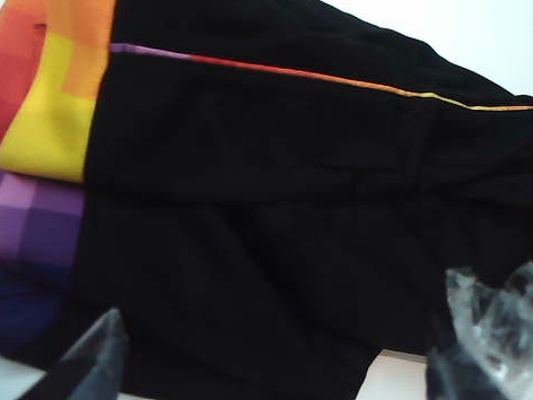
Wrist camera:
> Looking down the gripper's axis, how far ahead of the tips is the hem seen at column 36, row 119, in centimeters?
11.3 centimeters along the approach axis.
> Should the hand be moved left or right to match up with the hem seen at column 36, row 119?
Left, judging by the image.
